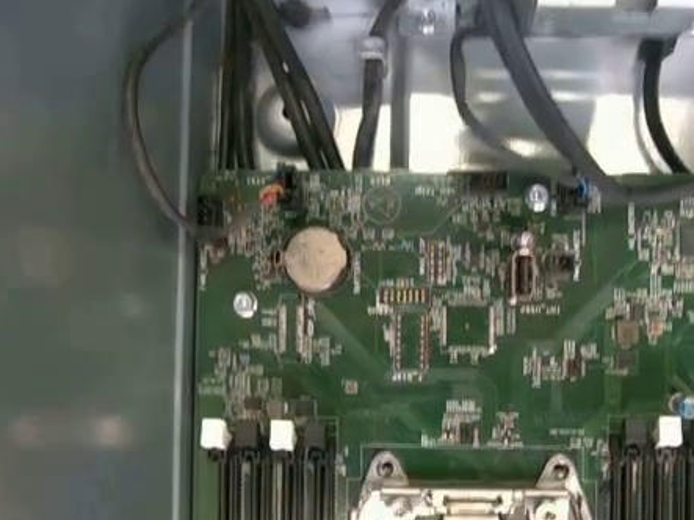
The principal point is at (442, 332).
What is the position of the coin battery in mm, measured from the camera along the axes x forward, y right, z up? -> (196, -39, 23)
